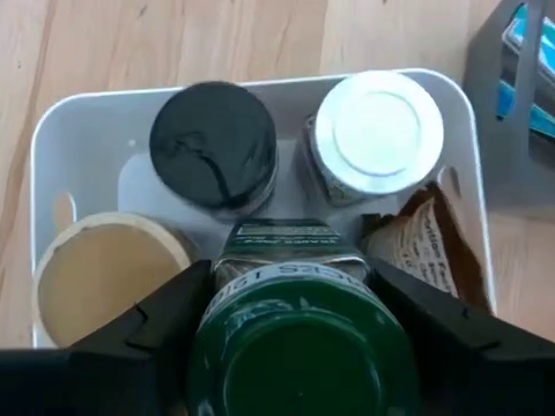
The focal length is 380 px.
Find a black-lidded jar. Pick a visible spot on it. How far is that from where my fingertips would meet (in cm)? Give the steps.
Where the fingertips would meet: pixel (285, 274), depth ≈ 10.9 cm
Black-lidded jar: pixel (213, 146), depth ≈ 12.7 cm
Forward = object depth - fingertip depth = 12.7 - 10.9 = 1.8 cm
Right of the fingertips ≈ -2.3 cm
Down from the fingertips ≈ -4.0 cm
Straight-line distance = sqrt(forward^2 + right^2 + down^2) = sqrt(1.8^2 + (-2.3)^2 + (-4.0)^2) = 5.0 cm
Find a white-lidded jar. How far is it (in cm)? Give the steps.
Location: (376, 131)
Edges: (312, 149), (442, 117)
Apparent span = sqrt((442 - 312)^2 + (149 - 117)^2) = 134 px
Physical span ≈ 4.5 cm
Distance = focal length * physical span / apparent span = 380 * 4.5 / 134 = 12.8 cm
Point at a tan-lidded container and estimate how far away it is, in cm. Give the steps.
Location: (103, 277)
Edges: (32, 313), (162, 224)
Apparent span = sqrt((162 - 32)^2 + (313 - 224)^2) = 158 px
Physical span ≈ 5.5 cm
Distance = focal length * physical span / apparent span = 380 * 5.5 / 158 = 13.2 cm
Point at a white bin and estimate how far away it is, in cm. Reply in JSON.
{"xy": [51, 138], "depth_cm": 17.1}
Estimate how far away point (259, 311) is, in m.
0.070
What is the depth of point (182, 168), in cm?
12.7
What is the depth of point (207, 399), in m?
0.068
